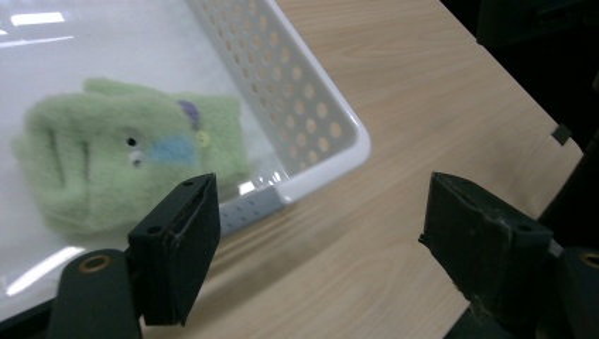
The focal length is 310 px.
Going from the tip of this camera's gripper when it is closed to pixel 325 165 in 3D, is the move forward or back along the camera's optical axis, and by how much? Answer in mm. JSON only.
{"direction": "forward", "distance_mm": 34}

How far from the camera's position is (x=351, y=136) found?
169 millimetres

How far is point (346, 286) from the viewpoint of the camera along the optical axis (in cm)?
21.2

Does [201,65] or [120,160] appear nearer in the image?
[120,160]

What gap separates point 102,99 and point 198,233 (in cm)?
11.0

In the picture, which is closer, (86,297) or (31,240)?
(86,297)

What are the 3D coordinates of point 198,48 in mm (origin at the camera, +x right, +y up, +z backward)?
(-88, 105, -264)

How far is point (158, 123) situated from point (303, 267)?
4.99 inches

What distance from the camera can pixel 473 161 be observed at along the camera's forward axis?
0.33 m

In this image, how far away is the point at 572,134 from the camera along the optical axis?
17.19 inches

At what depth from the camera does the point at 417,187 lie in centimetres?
28.0

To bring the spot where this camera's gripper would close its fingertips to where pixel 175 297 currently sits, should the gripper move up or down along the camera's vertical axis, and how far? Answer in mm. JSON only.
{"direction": "down", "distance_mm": 21}

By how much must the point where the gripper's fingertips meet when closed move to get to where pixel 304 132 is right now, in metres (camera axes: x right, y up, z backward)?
(-0.006, 0.032, -0.090)

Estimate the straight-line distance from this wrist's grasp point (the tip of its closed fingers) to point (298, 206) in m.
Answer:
0.12

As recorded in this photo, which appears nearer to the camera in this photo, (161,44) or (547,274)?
(547,274)

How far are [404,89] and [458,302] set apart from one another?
221mm

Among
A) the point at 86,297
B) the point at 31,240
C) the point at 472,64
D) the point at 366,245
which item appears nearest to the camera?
the point at 86,297

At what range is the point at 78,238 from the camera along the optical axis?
0.549ft

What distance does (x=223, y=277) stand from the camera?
186 millimetres

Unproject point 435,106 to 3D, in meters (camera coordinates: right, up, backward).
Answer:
(0.156, 0.072, -0.350)

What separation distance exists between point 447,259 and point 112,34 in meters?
0.28

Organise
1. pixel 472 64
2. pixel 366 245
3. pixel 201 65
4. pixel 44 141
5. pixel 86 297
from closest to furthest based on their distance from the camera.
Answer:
1. pixel 86 297
2. pixel 44 141
3. pixel 366 245
4. pixel 201 65
5. pixel 472 64

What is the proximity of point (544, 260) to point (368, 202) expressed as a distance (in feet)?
0.62

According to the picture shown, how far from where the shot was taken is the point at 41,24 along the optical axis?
0.22m

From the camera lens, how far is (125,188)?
0.478ft

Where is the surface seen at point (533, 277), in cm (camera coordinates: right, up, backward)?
(5.0, -2.3, -6.5)

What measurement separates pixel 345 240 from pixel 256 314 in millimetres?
82
